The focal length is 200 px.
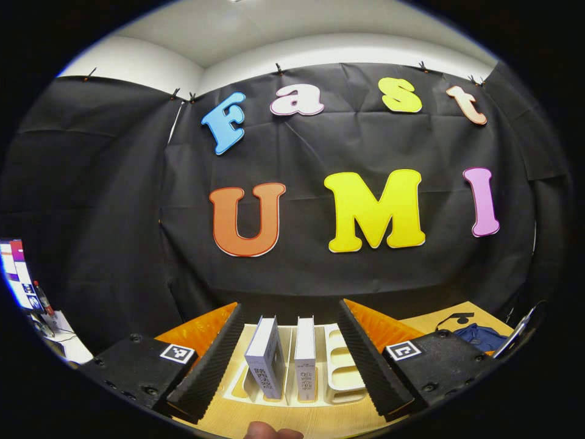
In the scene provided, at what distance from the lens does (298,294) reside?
608mm

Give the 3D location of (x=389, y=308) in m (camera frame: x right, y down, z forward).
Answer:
(0.348, 0.364, 0.564)

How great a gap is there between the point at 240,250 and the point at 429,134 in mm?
841

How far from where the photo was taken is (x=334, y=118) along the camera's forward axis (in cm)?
58.4

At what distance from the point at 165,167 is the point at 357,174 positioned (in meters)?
0.803

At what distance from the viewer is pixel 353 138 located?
1.860 ft

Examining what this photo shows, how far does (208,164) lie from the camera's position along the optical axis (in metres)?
0.697

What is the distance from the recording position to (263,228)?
0.632 meters

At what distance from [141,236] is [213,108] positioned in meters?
0.723

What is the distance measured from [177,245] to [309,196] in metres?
0.589

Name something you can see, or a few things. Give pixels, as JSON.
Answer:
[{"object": "white bookshelf", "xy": [343, 372]}]

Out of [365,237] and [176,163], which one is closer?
[365,237]

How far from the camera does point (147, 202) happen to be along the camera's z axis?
64.7 cm

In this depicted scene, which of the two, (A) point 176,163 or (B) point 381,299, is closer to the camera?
(B) point 381,299

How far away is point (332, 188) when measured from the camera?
576 millimetres

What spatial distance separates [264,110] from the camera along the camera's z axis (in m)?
0.655

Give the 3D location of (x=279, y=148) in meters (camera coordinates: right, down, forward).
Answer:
(-0.046, -0.281, 0.631)
